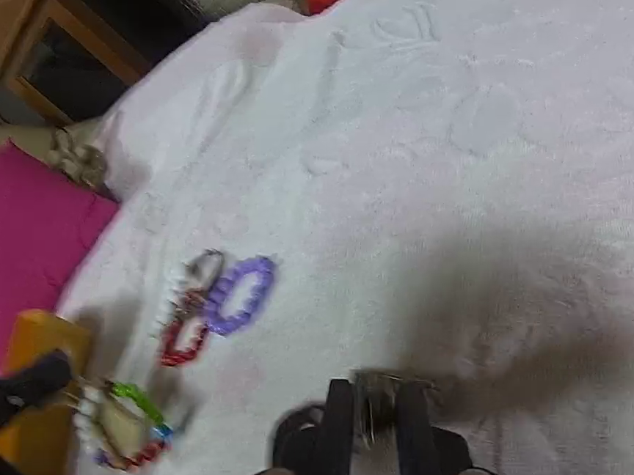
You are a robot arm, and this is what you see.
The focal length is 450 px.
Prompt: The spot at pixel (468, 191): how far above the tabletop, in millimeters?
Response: Its height is 0 mm.

